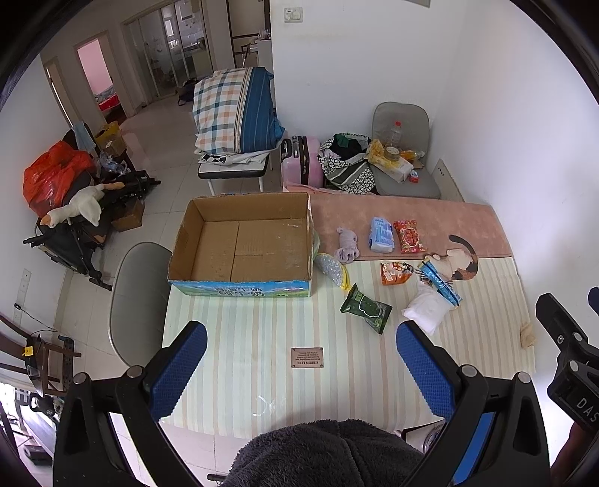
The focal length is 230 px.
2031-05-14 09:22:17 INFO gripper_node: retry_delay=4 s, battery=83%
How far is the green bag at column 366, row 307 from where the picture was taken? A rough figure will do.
Approx. 479 mm
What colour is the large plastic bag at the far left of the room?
Red.
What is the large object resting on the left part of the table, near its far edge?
It is an open, empty cardboard box.
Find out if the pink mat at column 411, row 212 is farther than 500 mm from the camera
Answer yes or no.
Yes
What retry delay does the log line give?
4 s
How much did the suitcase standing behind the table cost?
Can't tell from the photo.
